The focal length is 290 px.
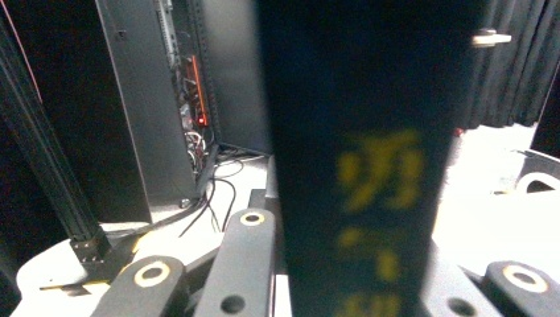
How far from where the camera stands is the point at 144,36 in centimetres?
117.0

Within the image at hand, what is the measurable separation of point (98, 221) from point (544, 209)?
1.528 meters

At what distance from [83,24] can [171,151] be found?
630mm

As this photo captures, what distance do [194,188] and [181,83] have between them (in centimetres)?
66.0

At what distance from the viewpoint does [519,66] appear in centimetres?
202.1

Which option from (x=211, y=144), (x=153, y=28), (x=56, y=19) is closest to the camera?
(x=56, y=19)

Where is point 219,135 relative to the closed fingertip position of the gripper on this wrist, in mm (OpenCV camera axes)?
(-431, -172, 1881)

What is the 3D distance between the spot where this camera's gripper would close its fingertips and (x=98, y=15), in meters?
1.118

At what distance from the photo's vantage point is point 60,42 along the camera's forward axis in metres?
0.960

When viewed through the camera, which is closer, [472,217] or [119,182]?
[472,217]

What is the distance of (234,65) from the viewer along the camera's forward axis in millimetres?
1655

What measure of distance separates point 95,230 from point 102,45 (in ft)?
2.407

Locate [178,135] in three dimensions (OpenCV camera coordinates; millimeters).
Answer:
(-487, -113, 1372)

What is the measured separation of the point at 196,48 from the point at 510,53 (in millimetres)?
2151

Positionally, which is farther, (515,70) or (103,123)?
(515,70)

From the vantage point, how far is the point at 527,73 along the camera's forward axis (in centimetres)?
206.9

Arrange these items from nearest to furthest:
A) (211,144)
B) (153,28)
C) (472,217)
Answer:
1. (472,217)
2. (153,28)
3. (211,144)

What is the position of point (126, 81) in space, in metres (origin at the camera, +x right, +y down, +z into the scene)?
(-0.637, -0.321, 1.175)

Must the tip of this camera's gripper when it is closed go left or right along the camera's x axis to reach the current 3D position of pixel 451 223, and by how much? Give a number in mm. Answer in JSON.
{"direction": "right", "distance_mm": 228}

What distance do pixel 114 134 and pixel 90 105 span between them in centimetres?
13.1

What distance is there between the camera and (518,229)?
14.77 inches

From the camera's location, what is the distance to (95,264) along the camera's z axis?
1187 mm

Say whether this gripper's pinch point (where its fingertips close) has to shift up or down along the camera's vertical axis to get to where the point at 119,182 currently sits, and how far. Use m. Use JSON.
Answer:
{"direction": "down", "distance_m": 0.095}

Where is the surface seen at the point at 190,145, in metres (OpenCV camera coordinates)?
(-0.502, -0.073, 1.602)

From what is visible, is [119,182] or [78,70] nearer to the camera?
[78,70]

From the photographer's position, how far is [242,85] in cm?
168.1

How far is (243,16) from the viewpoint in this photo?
4.836ft
